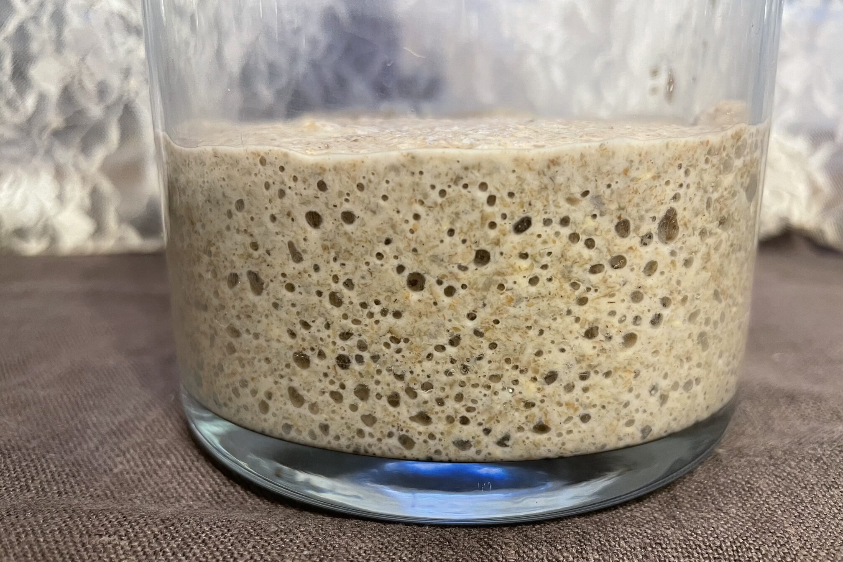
> please estimate depth for point (404, 407)
Measure in inches. Roughly is fine. Format: JSON
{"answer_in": 7}
> Roughly how far is point (321, 71) from point (625, 362) in the actual scene? Measure in inches. Roughly is fine. Format: JSON
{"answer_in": 3}
> Estimate how far from the lens the pale beige dough at (464, 282) is. Measure in inches. Roughly is fine. Format: JSON
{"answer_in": 6}
> how far is the pale beige dough at (464, 282) from point (404, 407) in real life
Measure in inches. Roughly is fine. Format: JSON
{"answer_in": 1}
